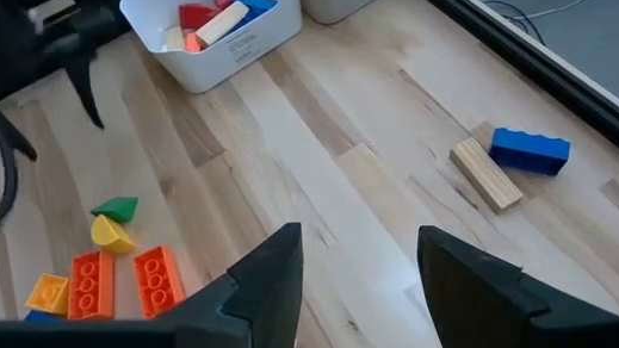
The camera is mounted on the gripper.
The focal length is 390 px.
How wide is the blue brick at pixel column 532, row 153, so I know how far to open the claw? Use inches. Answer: 1.3 inches
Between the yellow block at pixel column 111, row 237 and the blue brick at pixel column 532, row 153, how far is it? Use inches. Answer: 15.8 inches
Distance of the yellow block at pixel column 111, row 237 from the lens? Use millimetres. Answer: 374 millimetres
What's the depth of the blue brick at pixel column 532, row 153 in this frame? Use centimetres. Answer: 34.3 centimetres
